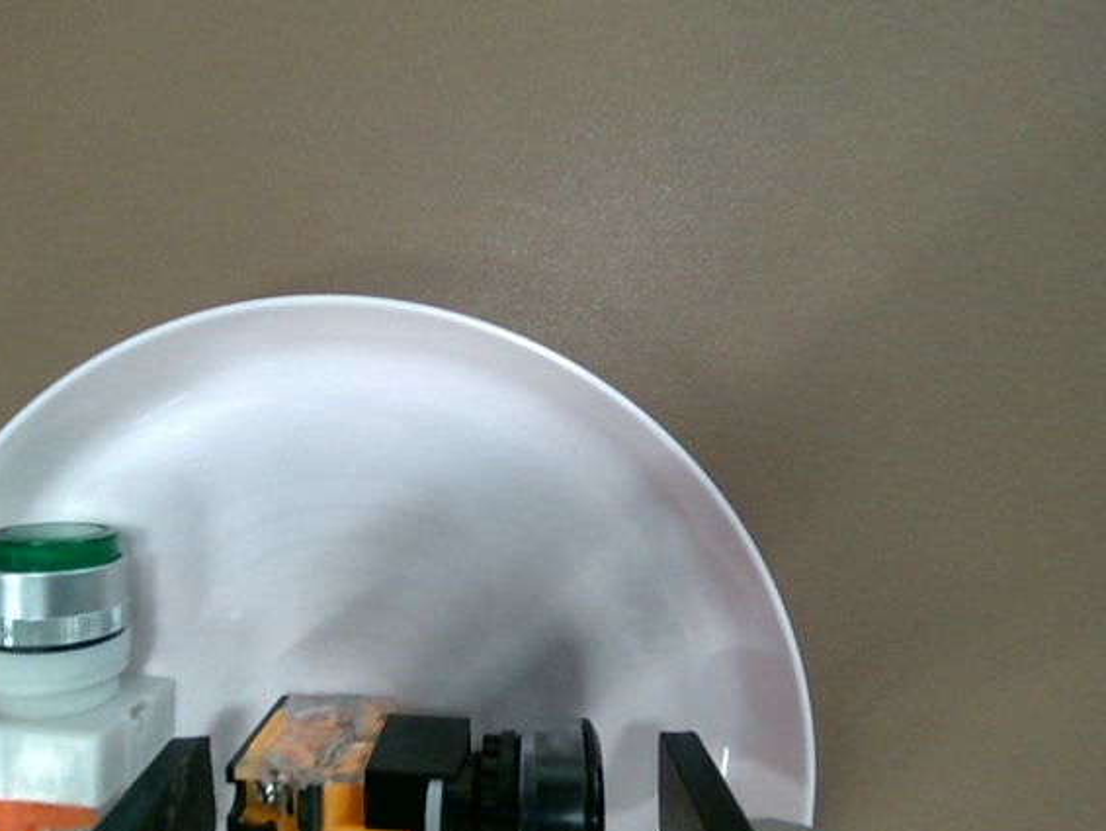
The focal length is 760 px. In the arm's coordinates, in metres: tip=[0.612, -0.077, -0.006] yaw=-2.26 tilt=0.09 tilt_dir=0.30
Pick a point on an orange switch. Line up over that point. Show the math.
Orange switch: pixel (413, 810)
Going straight down, the gripper lands at: (435, 747)
Error right in the image ≈ 0.001 m
Error up in the image ≈ 0.002 m
Image right, in the arm's axes = (cos(yaw), sin(yaw)) = (cos(-2.26), sin(-2.26)) = (-0.636, -0.772)
Image up, in the arm's axes = (-sin(yaw), cos(yaw)) = (0.772, -0.636)
Move = error right × image right + error up × image up = 0.001 × (-0.636, -0.772) + 0.002 × (0.772, -0.636) = (0.001, -0.002) m
New position = tip + move = (0.612, -0.077) + (0.001, -0.002) = (0.613, -0.079) m
Length of the move = √(0.001² + (-0.002)²) = 0.002 m
Already lined up (within 0.02 m)? 0.002 < 0.02, so yes
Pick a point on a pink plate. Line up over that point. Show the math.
Pink plate: pixel (440, 491)
Going straight down, the gripper lands at: (435, 747)
Error right in the image ≈ 0.003 m
Error up in the image ≈ 0.056 m
Image right, in the arm's axes = (cos(yaw), sin(yaw)) = (cos(-2.26), sin(-2.26)) = (-0.636, -0.772)
Image up, in the arm's axes = (-sin(yaw), cos(yaw)) = (0.772, -0.636)
Move = error right × image right + error up × image up = 0.003 × (-0.636, -0.772) + 0.056 × (0.772, -0.636) = (0.041, -0.038) m
New position = tip + move = (0.612, -0.077) + (0.041, -0.038) = (0.653, -0.115) m
Length of the move = √(0.041² + (-0.038)²) = 0.056 m
Already lined up (within 0.02 m)? 0.056 ≥ 0.02, so no
